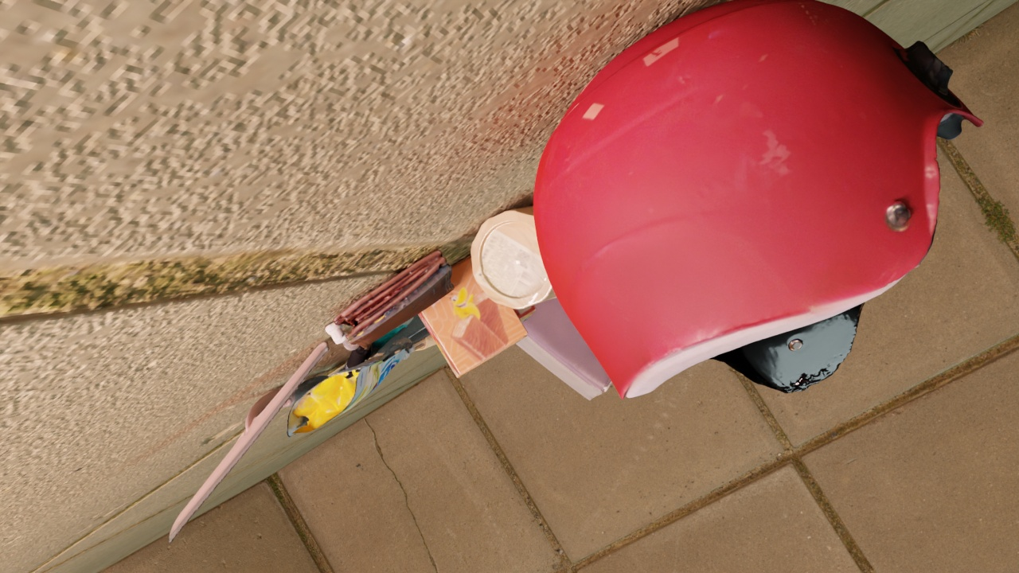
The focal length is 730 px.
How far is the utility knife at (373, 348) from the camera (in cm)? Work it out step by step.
Edges: (342, 367), (409, 323)
Real size across the line of sight ~ 9.4 cm
Size in pixels = sqrt((409 - 342)**2 + (367 - 323)**2) = 80 px
Depth = focal length * real size / size in pixels = 730 * 9.4 / 80 = 85.8 cm
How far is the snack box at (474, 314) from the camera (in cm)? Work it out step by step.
Edges: (453, 266), (504, 350)
Real size across the line of sight ~ 9.9 cm
Size in pixels = sqrt((504 - 453)**2 + (350 - 266)**2) = 98 px
Depth = focal length * real size / size in pixels = 730 * 9.9 / 98 = 73.7 cm
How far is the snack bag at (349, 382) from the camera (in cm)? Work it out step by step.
Edges: (288, 426), (412, 343)
Real size across the line of sight ~ 15.8 cm
Size in pixels = sqrt((412 - 288)**2 + (426 - 343)**2) = 149 px
Depth = focal length * real size / size in pixels = 730 * 15.8 / 149 = 77.4 cm
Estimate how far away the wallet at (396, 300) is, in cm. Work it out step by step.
Edges: (333, 341), (451, 267)
Real size across the line of sight ~ 11.8 cm
Size in pixels = sqrt((451 - 333)**2 + (341 - 267)**2) = 139 px
Depth = focal length * real size / size in pixels = 730 * 11.8 / 139 = 62.0 cm
